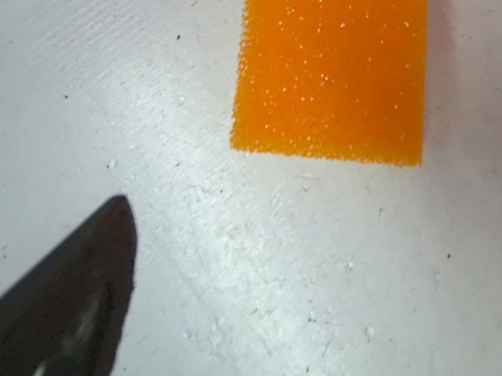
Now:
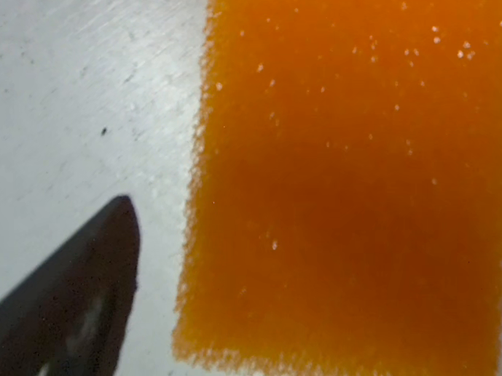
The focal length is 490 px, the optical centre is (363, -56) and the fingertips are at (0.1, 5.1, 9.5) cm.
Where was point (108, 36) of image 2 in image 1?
out of view
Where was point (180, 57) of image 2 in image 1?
out of view
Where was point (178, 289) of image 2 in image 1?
[233, 108]
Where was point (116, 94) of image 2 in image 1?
[186, 13]
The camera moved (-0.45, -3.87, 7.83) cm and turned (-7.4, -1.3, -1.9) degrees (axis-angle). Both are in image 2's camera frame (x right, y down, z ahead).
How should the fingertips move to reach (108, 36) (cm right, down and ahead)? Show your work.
In image 1: out of view, so can't triangulate
Depth by eye ≈ 12.9 cm
Right of the camera = (x − centre x) × depth / focal length = (108 − 363) × 12.9 / 490 = -6.7 cm
Down from the camera = (y − centre y) × depth / focal length = (36 − (-56)) × 12.9 / 490 = 2.4 cm
Offset = (right, down, depth) − fingertips = (-6.7, 2.4, 12.9) − (0.1, 5.1, 9.5) = (-6.8, -2.7, 3.4) cm
Between the fingers? no
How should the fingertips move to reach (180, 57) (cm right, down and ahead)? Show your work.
In image 1: out of view, so can't triangulate
Depth by eye ≈ 12.8 cm
Right of the camera ≈ -4.8 cm
Down from the camera ≈ 2.8 cm
Offset = (right, down, depth) − fingertips = (-4.8, 2.8, 12.8) − (0.1, 5.1, 9.5) = (-4.9, -2.3, 3.3) cm
Between the fingers? no
